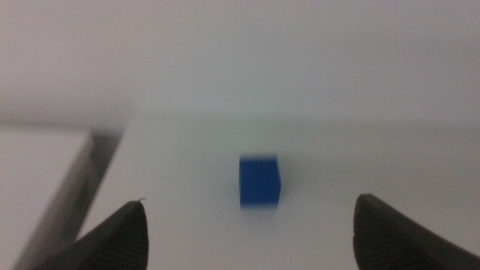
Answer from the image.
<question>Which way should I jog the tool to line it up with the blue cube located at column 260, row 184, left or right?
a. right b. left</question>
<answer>a. right</answer>
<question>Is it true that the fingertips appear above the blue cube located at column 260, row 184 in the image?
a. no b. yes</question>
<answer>a. no</answer>
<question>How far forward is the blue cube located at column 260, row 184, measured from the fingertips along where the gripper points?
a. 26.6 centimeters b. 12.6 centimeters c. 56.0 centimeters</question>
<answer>a. 26.6 centimeters</answer>
